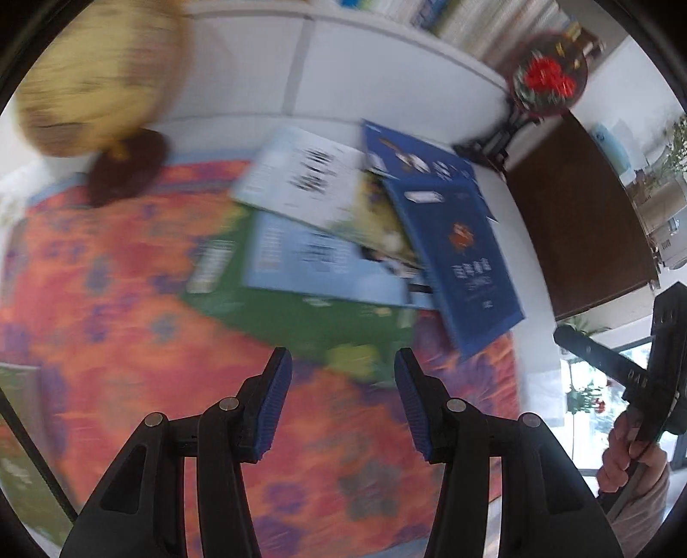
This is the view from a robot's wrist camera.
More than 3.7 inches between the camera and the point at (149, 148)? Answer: Yes
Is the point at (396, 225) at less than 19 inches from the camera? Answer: Yes
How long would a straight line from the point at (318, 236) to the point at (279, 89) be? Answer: Approx. 9.7 inches
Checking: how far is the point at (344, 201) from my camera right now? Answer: Approx. 10.9 inches
